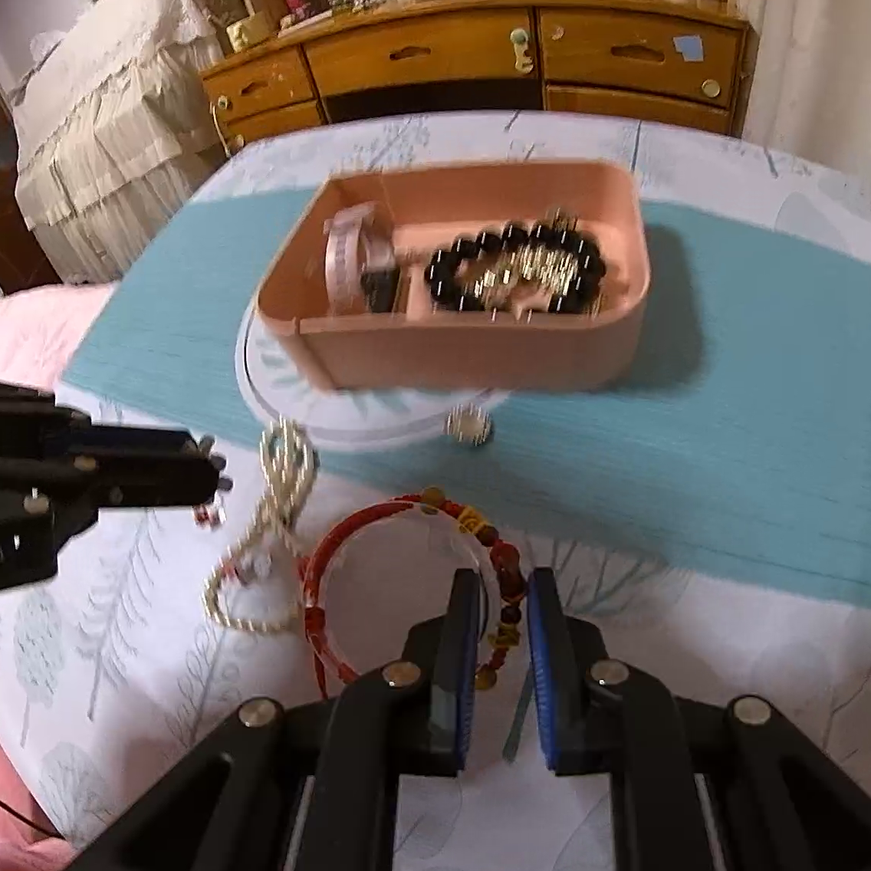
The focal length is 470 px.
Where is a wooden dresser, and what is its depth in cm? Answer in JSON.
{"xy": [501, 63], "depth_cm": 60.9}
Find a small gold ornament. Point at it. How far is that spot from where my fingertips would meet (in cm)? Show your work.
Where the fingertips would meet: pixel (505, 589), depth ≈ 12.9 cm
Small gold ornament: pixel (468, 423), depth ≈ 19.6 cm
Ahead = object depth - fingertip depth = 19.6 - 12.9 = 6.7 cm
Right of the fingertips ≈ -1.5 cm
Down from the fingertips ≈ -5.2 cm
Straight-line distance = sqrt(ahead^2 + right^2 + down^2) = sqrt(6.7^2 + (-1.5)^2 + (-5.2)^2) = 8.6 cm
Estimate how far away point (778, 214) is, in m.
0.250
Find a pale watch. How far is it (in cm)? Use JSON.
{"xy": [347, 258], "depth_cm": 18.6}
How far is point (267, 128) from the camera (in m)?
0.812
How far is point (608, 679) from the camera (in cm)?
7.4
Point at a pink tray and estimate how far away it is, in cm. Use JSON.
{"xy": [470, 354], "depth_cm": 18.3}
